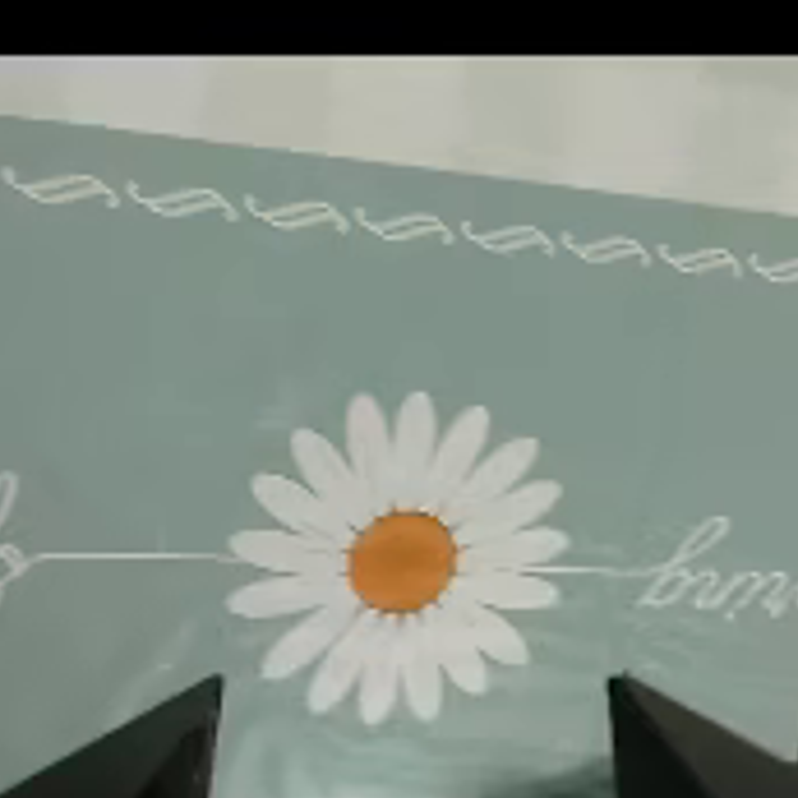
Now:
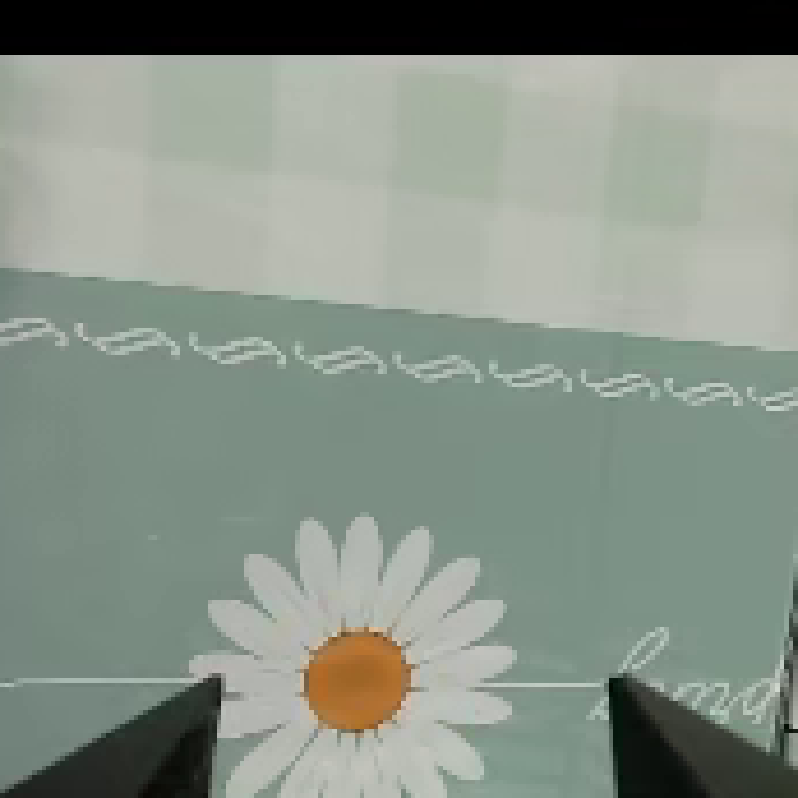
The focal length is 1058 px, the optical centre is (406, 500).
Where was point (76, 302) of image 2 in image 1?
[121, 155]
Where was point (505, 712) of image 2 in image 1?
[553, 597]
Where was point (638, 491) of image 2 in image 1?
[709, 374]
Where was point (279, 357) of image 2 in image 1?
[339, 223]
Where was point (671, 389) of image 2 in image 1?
[755, 266]
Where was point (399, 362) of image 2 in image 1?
[467, 231]
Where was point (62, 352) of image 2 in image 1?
[110, 213]
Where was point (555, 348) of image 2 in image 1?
[633, 218]
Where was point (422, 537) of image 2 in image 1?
[478, 416]
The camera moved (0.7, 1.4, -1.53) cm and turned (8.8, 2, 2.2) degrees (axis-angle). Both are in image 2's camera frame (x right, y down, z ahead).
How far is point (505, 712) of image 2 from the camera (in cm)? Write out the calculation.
Match in image 1: (553, 597)
Lens distortion: small
With the camera's turn undone = (553, 597) rotated by (-8.8, -2, -2.2) degrees = (526, 759)
Disparity in y = 759 - 712 = 47 px
Pixels from centre = 759 - 500 = 259 px
Depth = (focal length × move down - pixels from centre × move ahead) / disparity = (1058 × 1.4 - 259 × (-1.53)) / 47 = (1481.2 - (-396.27)) / 47 = 1877.47 / 47 = 39.9 cm
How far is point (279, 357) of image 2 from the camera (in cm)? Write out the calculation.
Match in image 1: (339, 223)
Lens distortion: small
With the camera's turn undone = (339, 223) rotated by (-8.8, -2, -2.2) degrees = (297, 394)
Disparity in y = 394 - 357 = 37 px
Pixels from centre = 394 - 500 = -106 px
Depth = (focal length × move down - pixels from centre × move ahead) / disparity = (1058 × 1.4 - (-106) × (-1.53)) / 37 = (1481.2 - 162.18) / 37 = 1319.02 / 37 = 35.6 cm
